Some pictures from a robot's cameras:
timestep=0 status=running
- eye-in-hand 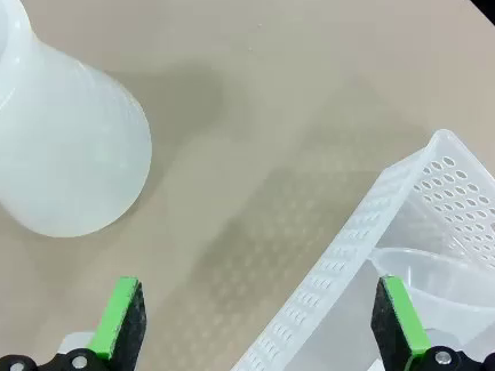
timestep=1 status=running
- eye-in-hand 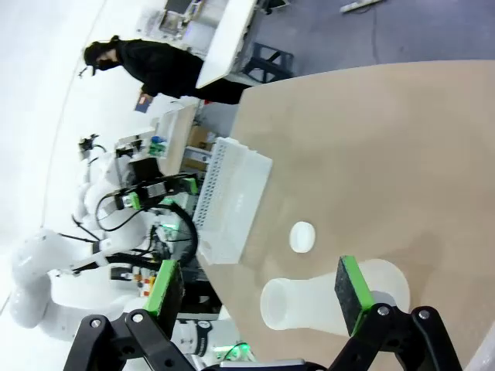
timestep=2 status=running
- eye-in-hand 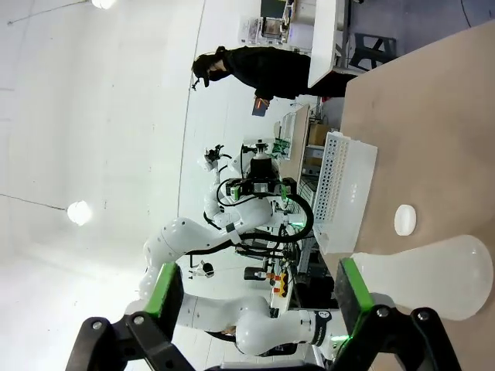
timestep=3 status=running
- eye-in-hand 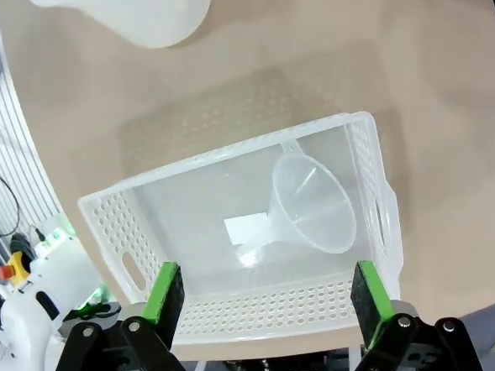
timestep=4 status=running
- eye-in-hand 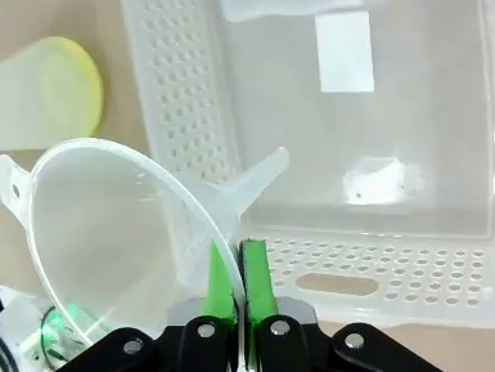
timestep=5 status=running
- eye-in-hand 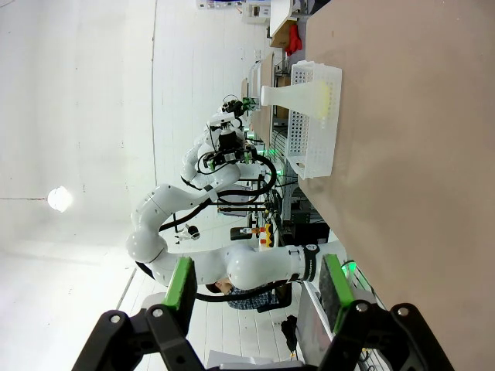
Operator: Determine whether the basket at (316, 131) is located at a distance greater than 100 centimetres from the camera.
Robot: no
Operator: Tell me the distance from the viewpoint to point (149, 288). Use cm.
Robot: approx. 339 centimetres
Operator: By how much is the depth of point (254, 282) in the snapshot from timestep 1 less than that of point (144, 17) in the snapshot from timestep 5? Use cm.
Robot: 298 centimetres
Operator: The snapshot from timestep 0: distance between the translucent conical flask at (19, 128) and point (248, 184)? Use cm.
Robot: approx. 17 centimetres
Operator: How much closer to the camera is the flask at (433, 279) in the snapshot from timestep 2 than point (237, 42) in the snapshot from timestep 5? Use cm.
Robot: 369 centimetres
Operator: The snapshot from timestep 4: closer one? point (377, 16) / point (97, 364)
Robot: point (97, 364)
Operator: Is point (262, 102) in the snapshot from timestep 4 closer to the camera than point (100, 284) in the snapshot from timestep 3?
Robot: yes
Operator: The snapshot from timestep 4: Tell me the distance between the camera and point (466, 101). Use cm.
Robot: approx. 26 centimetres
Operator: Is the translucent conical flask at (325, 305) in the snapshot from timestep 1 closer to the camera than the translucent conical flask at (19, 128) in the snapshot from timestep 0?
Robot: no
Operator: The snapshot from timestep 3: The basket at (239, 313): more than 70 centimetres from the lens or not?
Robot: no
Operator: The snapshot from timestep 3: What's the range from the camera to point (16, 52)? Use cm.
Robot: approx. 31 centimetres
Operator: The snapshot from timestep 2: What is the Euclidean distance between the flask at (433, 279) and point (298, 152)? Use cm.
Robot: approx. 159 centimetres
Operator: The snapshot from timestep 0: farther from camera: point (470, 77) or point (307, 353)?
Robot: point (470, 77)
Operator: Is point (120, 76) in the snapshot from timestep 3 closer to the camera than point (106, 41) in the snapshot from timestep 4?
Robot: yes
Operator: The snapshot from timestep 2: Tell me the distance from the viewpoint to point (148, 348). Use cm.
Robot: approx. 8 centimetres
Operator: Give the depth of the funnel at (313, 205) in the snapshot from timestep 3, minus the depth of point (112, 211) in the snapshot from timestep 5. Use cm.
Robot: -410 centimetres
